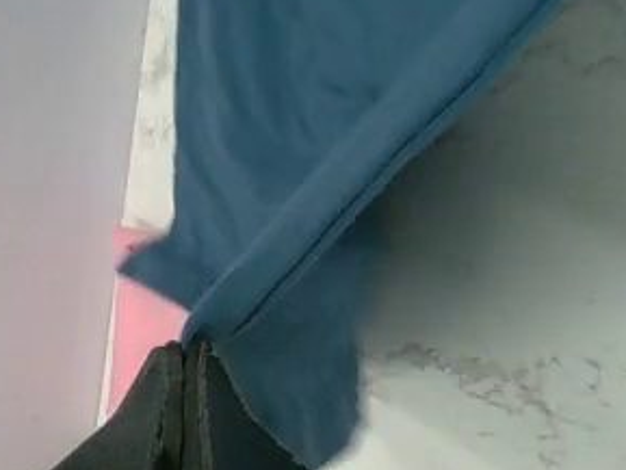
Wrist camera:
Question: Can you tell how far the spot at (293, 94) is from the camera?
A: 44.0 centimeters
B: 74.7 centimeters
C: 25.9 centimeters
D: 127.0 centimeters
Answer: A

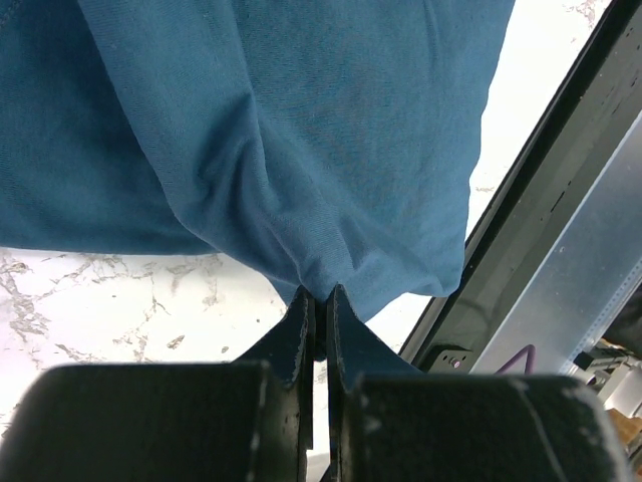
Question: Can you tell how far the spot at (455, 306) is from the camera?
A: 71.1 centimeters
B: 132.4 centimeters
C: 38.1 centimeters
Answer: C

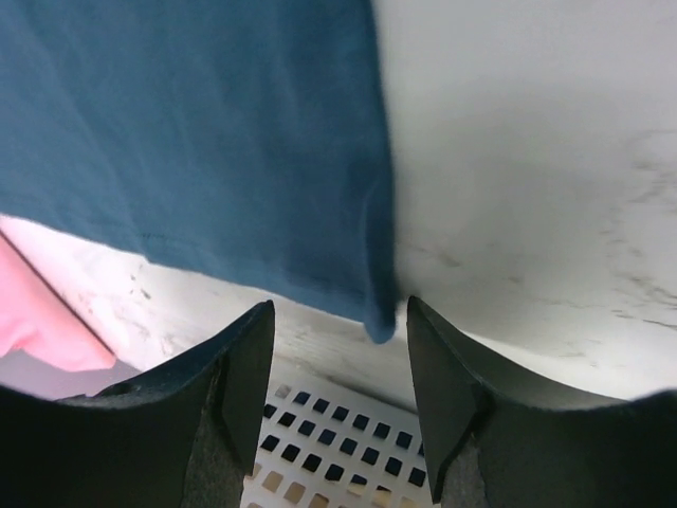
Question: Can you tell how far the spot at (67, 388) is from the camera?
A: 181.9 centimeters
B: 47.5 centimeters
C: 355.9 centimeters
D: 93.0 centimeters
Answer: B

